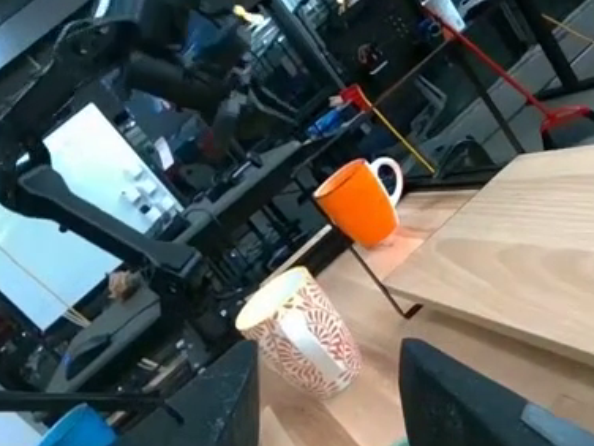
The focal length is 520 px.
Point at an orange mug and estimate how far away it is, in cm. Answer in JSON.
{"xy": [356, 200], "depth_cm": 68.5}
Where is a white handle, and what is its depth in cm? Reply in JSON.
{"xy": [293, 321], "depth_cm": 44.1}
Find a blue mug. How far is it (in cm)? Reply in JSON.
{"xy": [78, 437], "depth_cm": 61.8}
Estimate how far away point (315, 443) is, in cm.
44.1
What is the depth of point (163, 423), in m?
0.068
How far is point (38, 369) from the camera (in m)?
3.445
